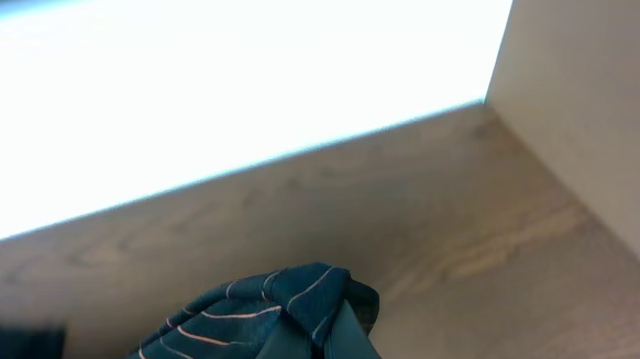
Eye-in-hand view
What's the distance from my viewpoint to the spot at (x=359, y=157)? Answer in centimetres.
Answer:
72 cm
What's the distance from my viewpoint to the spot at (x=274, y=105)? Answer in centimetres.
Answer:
64 cm
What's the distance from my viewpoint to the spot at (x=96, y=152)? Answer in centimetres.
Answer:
60 cm
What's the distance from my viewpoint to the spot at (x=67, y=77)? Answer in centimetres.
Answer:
51 cm
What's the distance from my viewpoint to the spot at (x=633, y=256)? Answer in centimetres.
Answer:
53 cm
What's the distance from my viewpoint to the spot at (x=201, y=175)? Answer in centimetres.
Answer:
71 cm
